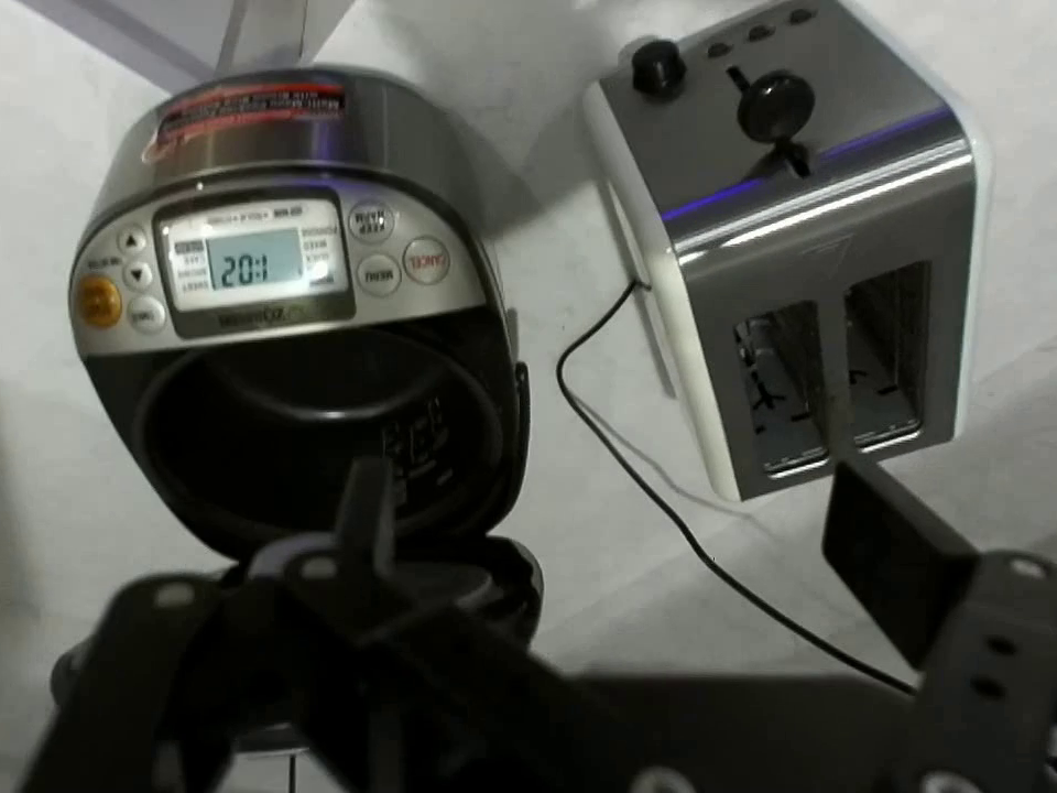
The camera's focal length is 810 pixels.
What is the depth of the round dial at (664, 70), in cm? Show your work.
Real span ~ 2.9 cm
Opposite edges: (632, 70), (686, 70)
Span in the image = 686 - 632 = 54 px
Depth = focal length * real span / span in the image = 810 * 2.9 / 54 = 43.5 cm
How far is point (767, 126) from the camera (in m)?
0.364
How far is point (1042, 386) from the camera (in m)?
0.721
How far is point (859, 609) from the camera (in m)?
0.790
